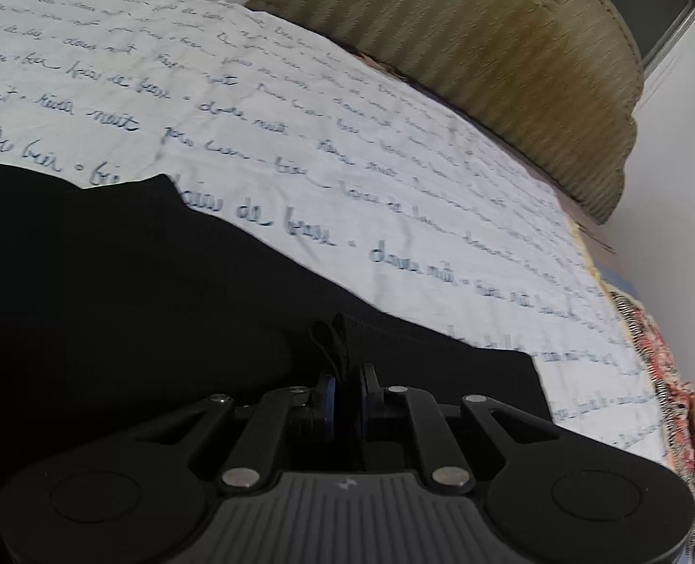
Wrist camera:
[request] Check which of the point at (389, 194) and the point at (181, 128) is farther from the camera.
[reply] the point at (389, 194)
[request] What's the z-distance of the point at (159, 172) from the camera (millimetres)?
[reply] 209 mm
[request] distance camera the point at (589, 380)
In millimetres, please.
[reply] 360 mm
[request] Camera distance of the point at (346, 167) (millimetres)?
[reply] 331 mm
[request] Could you estimate how far the point at (443, 120) is from the camera (millimetres)?
[reply] 629 mm
[request] Can you tell how far the point at (442, 19) is from the camera (millimetres)?
[reply] 823 mm
[request] What is the Euclidean distance between the point at (346, 167) and the point at (589, 380) (millimetres)?
[reply] 383 mm
[request] Judging from the image, how far is the point at (442, 19) from the point at (389, 194) (millimetres)?
[reply] 875 mm
